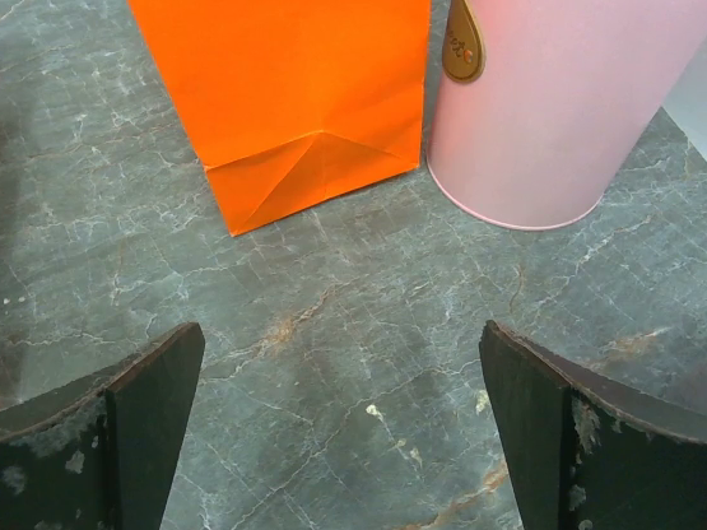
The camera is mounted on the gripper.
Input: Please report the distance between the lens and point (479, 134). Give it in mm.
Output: Approximately 235 mm
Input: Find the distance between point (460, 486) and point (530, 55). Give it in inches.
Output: Approximately 7 in
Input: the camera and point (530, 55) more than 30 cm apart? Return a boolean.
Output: False
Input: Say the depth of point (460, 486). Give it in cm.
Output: Approximately 20 cm
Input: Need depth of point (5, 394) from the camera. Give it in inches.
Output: Approximately 8 in
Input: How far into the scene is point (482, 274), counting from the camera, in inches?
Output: Approximately 10 in
